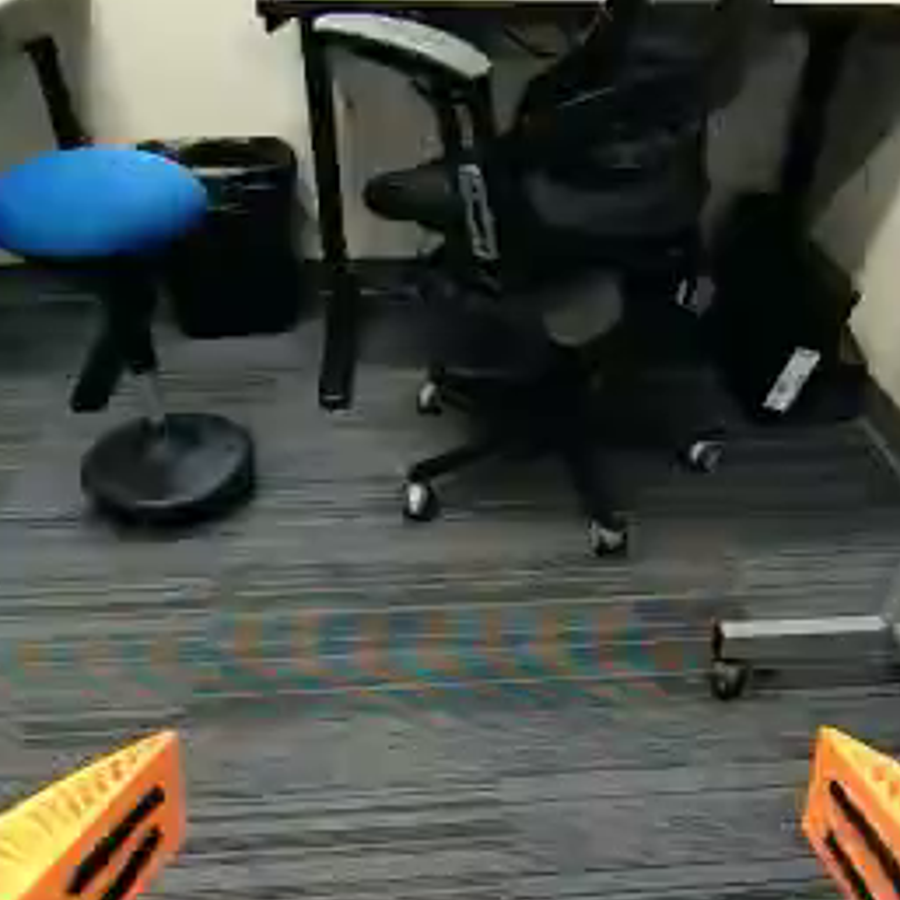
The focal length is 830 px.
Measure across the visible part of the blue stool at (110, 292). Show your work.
True size ≈ 62.3 cm
Endpoints: (83, 150), (155, 525)
Apparent size = √((155 - 83)² + (525 - 150)²) = 382 px
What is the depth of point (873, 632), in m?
1.272
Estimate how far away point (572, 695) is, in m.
1.298
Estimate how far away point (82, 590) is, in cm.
147.1
